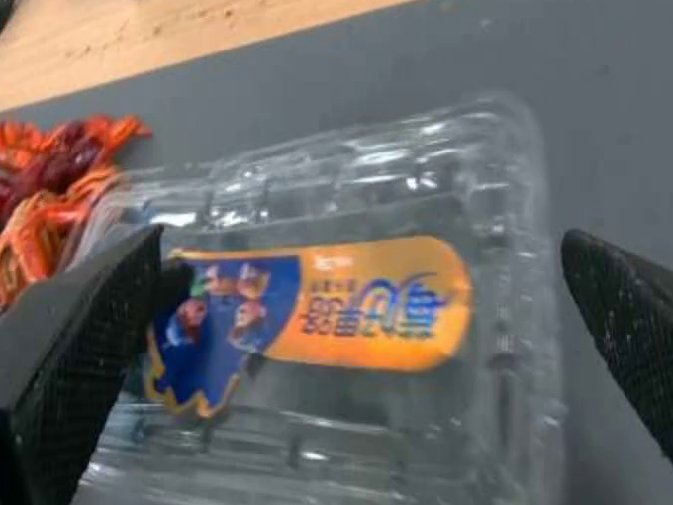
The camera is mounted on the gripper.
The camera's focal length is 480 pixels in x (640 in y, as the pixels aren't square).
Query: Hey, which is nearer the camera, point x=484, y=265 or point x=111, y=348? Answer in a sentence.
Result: In this photo, of point x=484, y=265 and point x=111, y=348, the one closer to the camera is point x=111, y=348.
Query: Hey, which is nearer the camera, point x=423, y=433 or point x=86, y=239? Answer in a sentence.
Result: In this photo, of point x=423, y=433 and point x=86, y=239, the one closer to the camera is point x=423, y=433.
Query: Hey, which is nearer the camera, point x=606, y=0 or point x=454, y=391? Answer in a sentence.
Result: In this photo, of point x=606, y=0 and point x=454, y=391, the one closer to the camera is point x=454, y=391.
